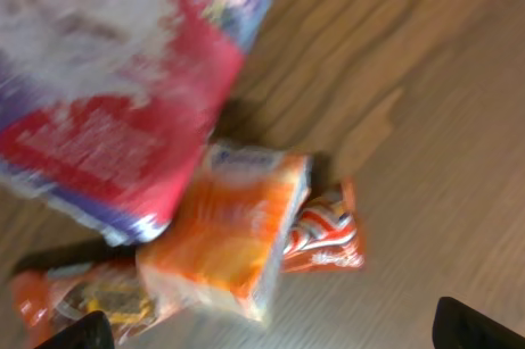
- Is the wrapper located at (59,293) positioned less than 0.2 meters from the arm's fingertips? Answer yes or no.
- yes
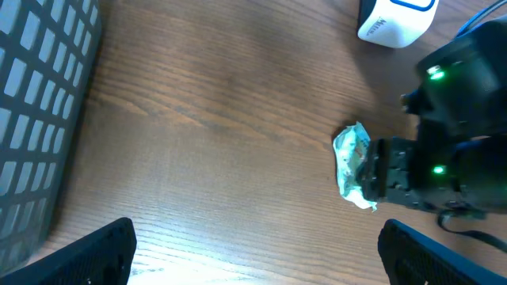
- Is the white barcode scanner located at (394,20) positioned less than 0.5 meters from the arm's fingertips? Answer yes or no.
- yes
